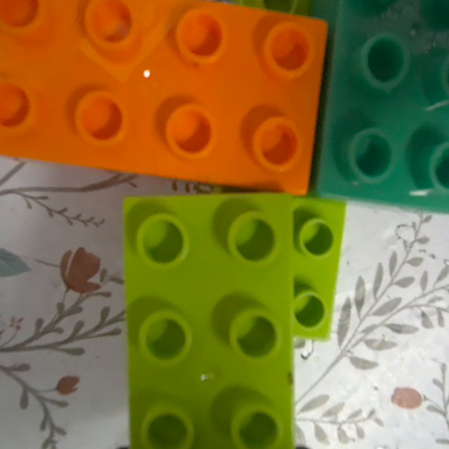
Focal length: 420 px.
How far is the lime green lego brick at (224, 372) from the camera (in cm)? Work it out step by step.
Real span: about 2.9 cm
Endpoints: (129, 373), (290, 372)
Span in pixels = sqrt((290 - 129)^2 + (373 - 372)^2) = 161 px
Depth = focal length * real span / span in pixels = 420 * 2.9 / 161 = 7.6 cm
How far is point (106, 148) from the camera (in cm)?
8.2
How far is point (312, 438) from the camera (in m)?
0.122
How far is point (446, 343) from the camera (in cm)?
12.3
